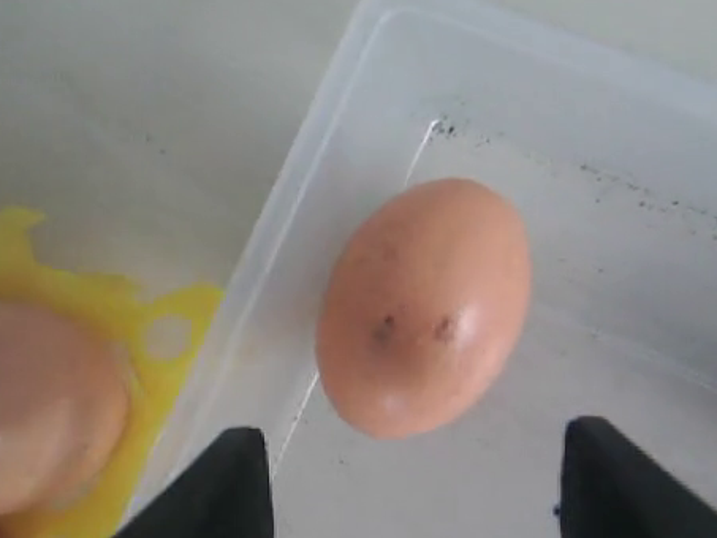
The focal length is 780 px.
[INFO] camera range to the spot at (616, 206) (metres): 0.189
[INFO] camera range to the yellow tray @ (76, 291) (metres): 0.184
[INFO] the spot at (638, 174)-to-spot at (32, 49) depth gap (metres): 0.042
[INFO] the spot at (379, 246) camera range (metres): 0.161
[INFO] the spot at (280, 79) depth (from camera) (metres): 0.214
